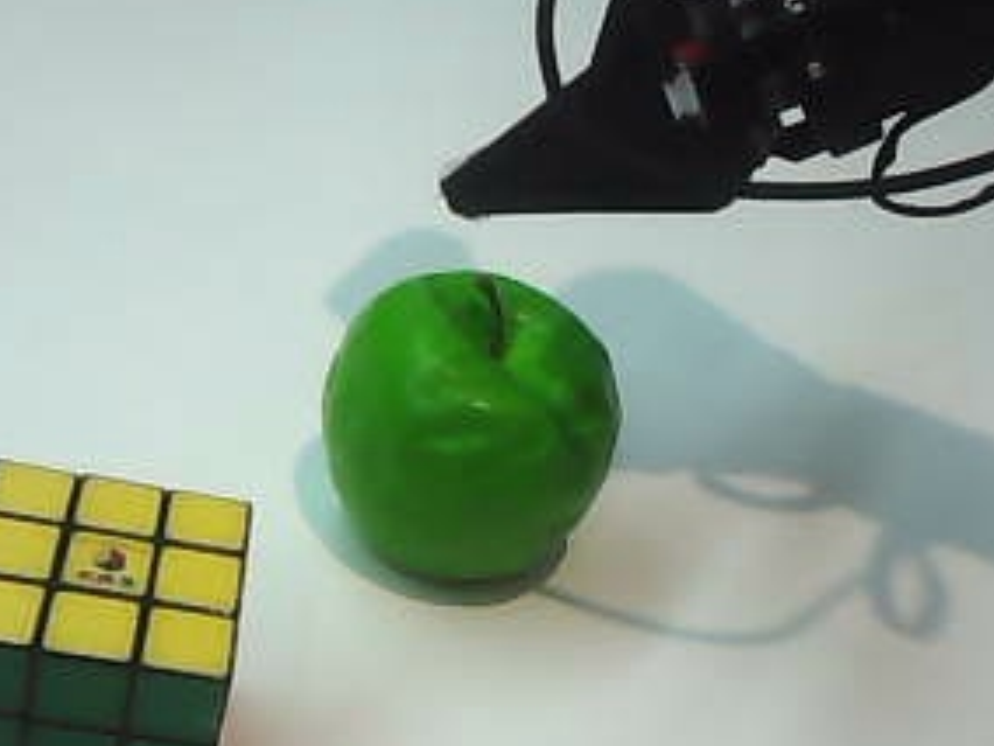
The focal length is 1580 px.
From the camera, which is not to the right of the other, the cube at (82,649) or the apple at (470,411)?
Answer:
the cube
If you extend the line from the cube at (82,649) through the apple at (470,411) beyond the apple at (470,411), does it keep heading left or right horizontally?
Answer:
right
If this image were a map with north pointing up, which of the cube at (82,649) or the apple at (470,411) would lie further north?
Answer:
the apple
